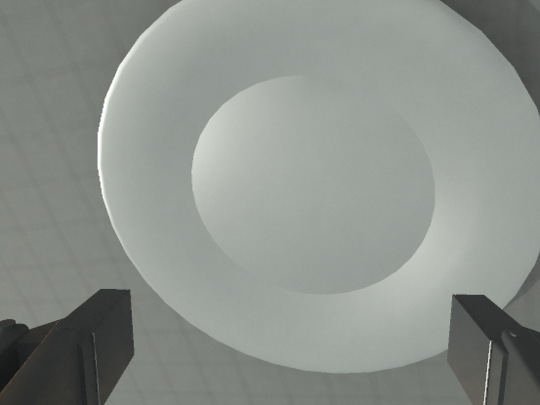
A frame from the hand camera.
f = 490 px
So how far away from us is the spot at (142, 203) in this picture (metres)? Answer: 0.306 meters
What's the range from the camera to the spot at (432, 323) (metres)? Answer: 0.295 meters
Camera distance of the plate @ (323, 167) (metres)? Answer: 0.276 meters
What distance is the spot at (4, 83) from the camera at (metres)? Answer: 0.305 meters
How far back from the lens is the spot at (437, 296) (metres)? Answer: 0.289 meters
